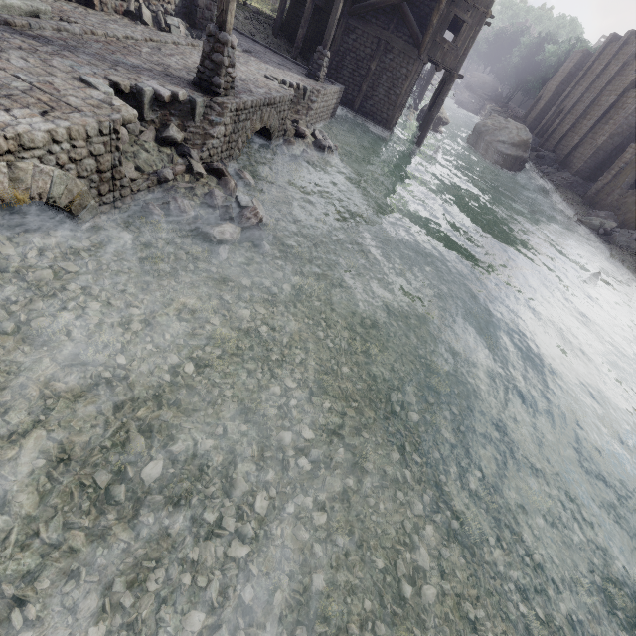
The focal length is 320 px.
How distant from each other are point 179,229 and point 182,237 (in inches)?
9.4

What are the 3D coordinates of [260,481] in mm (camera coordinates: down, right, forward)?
(2177, -761, 4234)

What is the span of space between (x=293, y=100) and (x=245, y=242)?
957cm

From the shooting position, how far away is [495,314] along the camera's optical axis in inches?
417

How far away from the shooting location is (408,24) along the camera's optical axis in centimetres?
1745

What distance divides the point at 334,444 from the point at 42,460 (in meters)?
3.64

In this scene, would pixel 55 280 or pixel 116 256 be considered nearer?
pixel 55 280

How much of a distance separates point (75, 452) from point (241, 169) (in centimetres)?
804

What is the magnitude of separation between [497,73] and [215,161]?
296 feet

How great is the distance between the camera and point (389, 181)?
50.9 feet

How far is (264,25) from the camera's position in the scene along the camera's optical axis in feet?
70.4

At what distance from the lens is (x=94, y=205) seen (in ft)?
18.1

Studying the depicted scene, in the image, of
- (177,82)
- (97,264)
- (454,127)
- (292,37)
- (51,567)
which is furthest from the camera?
(454,127)

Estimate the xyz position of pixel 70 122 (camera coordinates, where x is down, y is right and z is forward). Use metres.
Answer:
(-2.76, -3.51, 4.50)

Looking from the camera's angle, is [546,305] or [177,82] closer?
[177,82]

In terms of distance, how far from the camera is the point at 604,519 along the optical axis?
20.8 feet

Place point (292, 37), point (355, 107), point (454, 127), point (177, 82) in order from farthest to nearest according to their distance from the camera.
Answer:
point (454, 127) > point (292, 37) > point (355, 107) > point (177, 82)

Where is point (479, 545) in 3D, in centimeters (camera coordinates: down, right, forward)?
(353, 251, 495)

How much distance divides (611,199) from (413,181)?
21.9 m

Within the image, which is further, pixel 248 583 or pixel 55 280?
pixel 55 280

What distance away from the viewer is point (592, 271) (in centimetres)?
1683

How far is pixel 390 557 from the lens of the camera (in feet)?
14.0

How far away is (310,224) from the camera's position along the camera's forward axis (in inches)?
368
